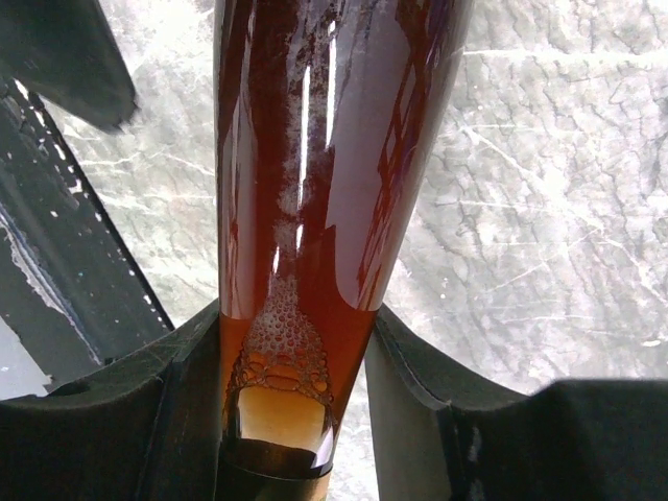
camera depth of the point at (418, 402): 2.6 inches.
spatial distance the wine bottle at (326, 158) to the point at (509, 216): 6.9 inches.
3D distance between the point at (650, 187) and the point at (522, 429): 9.7 inches.
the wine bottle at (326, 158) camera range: 4.0 inches.
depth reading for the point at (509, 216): 9.8 inches.
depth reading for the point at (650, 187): 9.2 inches.
